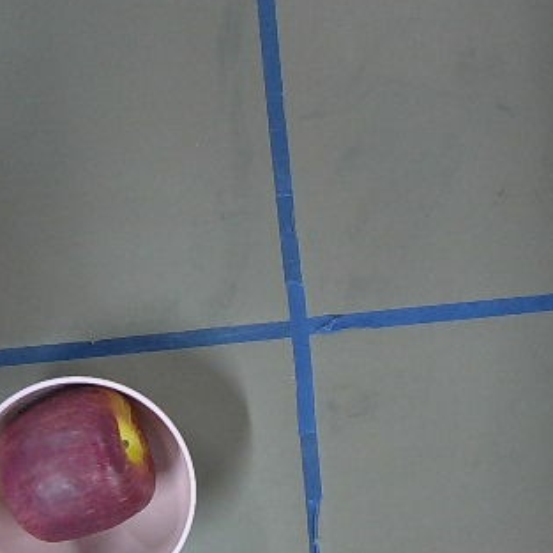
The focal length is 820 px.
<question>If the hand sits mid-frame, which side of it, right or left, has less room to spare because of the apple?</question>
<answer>Left.</answer>
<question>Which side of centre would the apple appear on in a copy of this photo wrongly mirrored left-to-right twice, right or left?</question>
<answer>Left.</answer>
